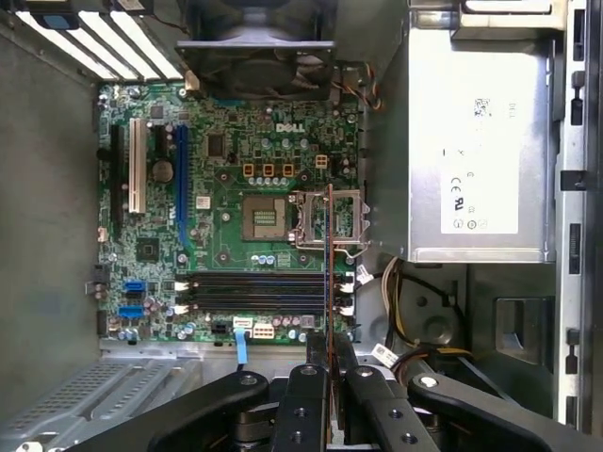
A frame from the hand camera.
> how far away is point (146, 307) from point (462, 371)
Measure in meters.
approx. 0.28 meters
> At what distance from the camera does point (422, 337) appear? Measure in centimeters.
approx. 36 centimeters
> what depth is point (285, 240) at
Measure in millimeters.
approx. 346 millimeters
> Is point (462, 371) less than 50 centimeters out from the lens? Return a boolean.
true
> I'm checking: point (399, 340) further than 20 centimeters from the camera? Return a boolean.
true
